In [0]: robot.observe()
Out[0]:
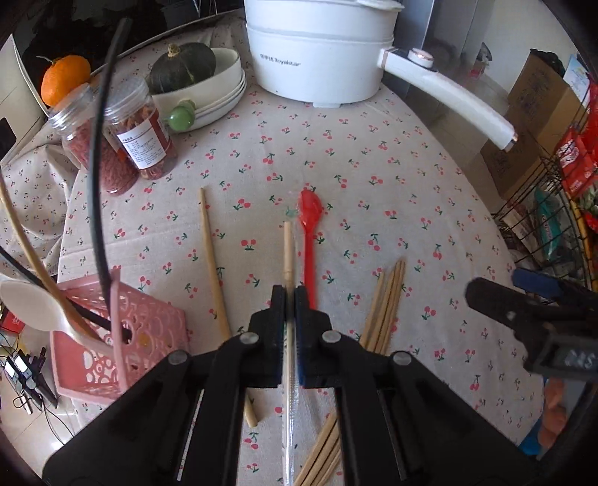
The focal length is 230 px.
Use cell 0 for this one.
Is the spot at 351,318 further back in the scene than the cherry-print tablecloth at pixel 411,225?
no
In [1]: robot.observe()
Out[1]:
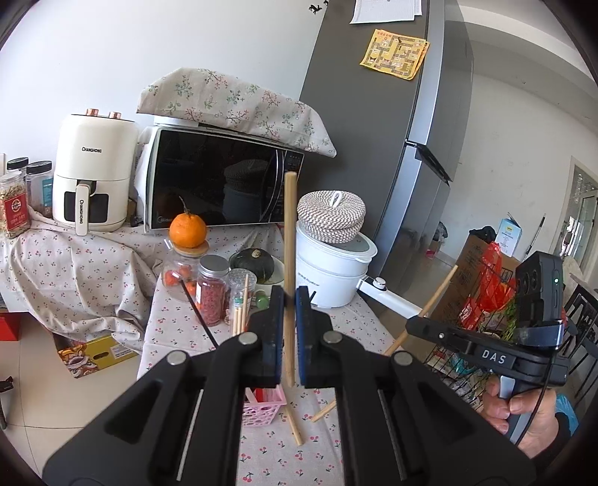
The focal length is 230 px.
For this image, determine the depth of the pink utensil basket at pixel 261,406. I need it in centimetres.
The camera is 22.2 cm from the pink utensil basket at pixel 261,406.
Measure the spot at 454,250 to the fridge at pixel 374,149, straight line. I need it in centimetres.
It comes to 241.2 cm.
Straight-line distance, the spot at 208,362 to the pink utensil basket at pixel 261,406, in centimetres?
Somewhere around 22.4 cm.
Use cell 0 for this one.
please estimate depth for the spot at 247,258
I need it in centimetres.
20.7 cm.
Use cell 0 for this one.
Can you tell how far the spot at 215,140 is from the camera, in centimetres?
Roughly 27.1 cm from the viewpoint.
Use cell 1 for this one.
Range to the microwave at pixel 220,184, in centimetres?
About 57.1 cm from the camera.
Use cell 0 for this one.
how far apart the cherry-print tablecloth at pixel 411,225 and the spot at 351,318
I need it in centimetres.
It comes to 11.9 cm.
